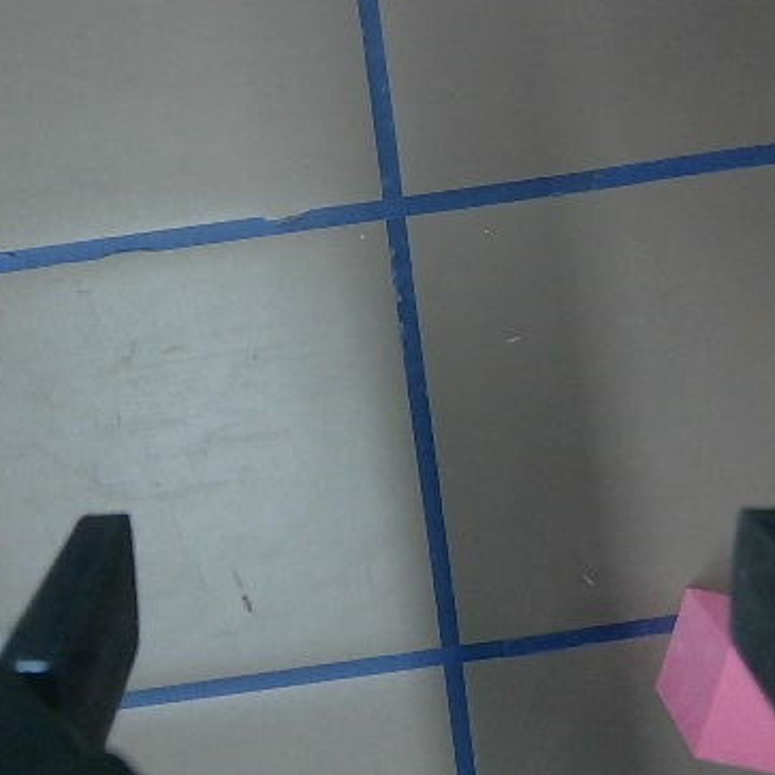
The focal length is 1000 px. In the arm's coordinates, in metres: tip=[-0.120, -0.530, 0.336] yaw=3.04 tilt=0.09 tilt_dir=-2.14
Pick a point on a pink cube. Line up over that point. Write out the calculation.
Pink cube: at (720, 709)
Where the gripper would land: (374, 280)
Gap right in the image ≈ 0.155 m
Gap up in the image ≈ -0.196 m
Image right, in the arm's axes = (cos(yaw), sin(yaw)) = (cos(3.04), sin(3.04)) = (-0.995, 0.101)
Image up, in the arm's axes = (-sin(yaw), cos(yaw)) = (-0.101, -0.995)
Move = gap right × image right + gap up × image up = 0.155 × (-0.995, 0.101) + (-0.196) × (-0.101, -0.995) = (-0.134, 0.211) m
Target = tip + move = (-0.120, -0.530) + (-0.134, 0.211) = (-0.254, -0.319) m
Length of the move = √((-0.134)² + 0.211²) = 0.250 m
Lined up before moving (within 0.02 m)? 0.250 ≥ 0.02, so no
